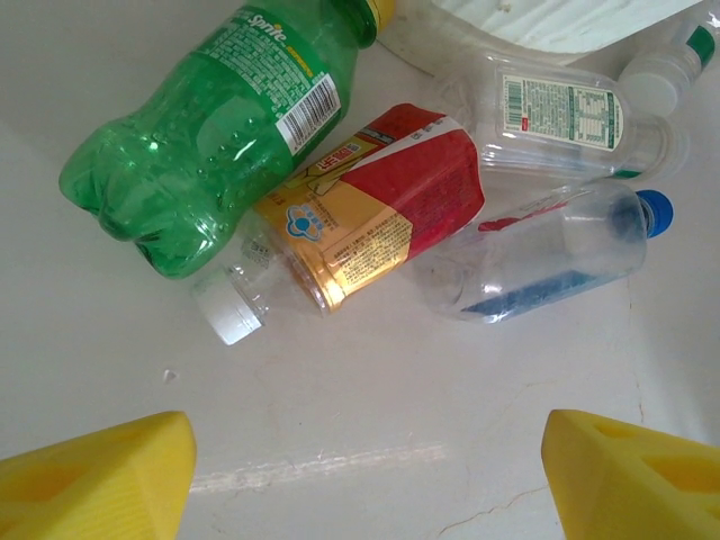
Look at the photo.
If pixel size alone were used to judge real size, would that method overestimate or underestimate the blue cap at 658,210 relative to the green bottle at 169,174?
underestimate

If this image were mirrored top-to-bottom, would the blue cap at 658,210 then be to the left or right of the green bottle at 169,174?
right

Which side of the image centre has room free of the blue cap at 658,210, left or right?
left

For the blue cap at 658,210 and the green bottle at 169,174 to be equally far from the camera by moving only the green bottle at 169,174, should the green bottle at 169,174 go away from the camera or toward the camera?
away from the camera

